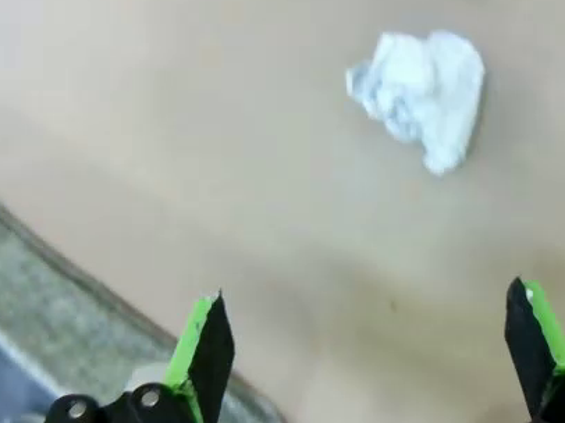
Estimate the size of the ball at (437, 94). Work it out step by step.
True size ~ 5.3 cm
Edge pixels: (378, 41), (474, 128)
Apparent size = sqrt((474 - 378)**2 + (128 - 41)**2) = 130 px
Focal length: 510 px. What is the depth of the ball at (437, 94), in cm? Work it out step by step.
Distance from the camera = focal length * true size / apparent size = 510 * 5.3 / 130 = 20.8 cm
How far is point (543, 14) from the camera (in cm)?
21.4
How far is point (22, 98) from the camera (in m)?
0.287
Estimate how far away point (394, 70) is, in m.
0.202
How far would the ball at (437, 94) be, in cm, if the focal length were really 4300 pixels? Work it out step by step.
Distance from the camera = focal length * true size / apparent size = 4300 * 5.3 / 130 = 175.3 cm
